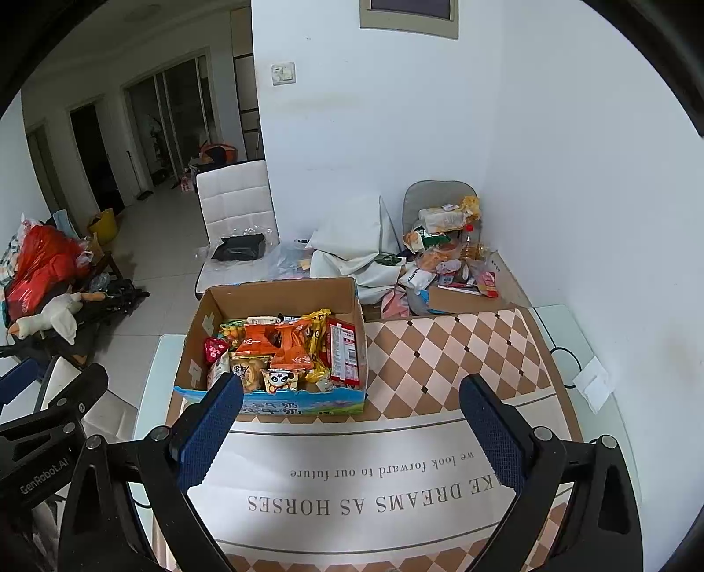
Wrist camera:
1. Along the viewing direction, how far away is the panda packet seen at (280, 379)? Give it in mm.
The camera is 470 millimetres from the panda packet seen at (280, 379).
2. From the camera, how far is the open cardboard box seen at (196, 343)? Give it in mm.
It's roughly 494 millimetres from the lens.
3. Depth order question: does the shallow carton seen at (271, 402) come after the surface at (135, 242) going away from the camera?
no
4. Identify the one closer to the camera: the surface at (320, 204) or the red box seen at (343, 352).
Going with the red box seen at (343, 352).
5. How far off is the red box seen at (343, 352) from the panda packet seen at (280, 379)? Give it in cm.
They're about 13.3 centimetres apart.
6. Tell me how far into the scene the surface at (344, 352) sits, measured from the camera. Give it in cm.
Roughly 52.4 centimetres.
